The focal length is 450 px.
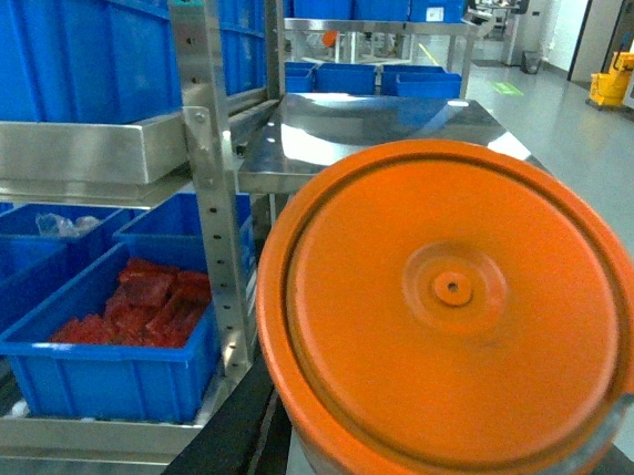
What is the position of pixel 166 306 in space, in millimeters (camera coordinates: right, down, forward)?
(-340, 157, 1027)

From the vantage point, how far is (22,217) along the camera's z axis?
1432 millimetres

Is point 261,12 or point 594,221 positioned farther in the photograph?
point 261,12

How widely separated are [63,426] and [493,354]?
3.076 ft

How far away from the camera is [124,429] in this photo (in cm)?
79.9

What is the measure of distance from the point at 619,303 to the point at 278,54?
1.218m

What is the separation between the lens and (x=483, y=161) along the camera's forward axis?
0.212 ft

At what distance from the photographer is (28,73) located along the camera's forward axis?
49.7 centimetres

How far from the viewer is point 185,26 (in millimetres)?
572

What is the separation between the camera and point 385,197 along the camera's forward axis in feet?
0.215

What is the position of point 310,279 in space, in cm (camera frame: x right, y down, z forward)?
(-0.1, 0.6, 6.5)

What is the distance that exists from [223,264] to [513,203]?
72.4cm

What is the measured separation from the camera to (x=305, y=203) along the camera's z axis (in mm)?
66

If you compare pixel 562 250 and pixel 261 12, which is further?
pixel 261 12

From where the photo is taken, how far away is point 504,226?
0.064 meters

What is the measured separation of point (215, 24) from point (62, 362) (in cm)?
61.1
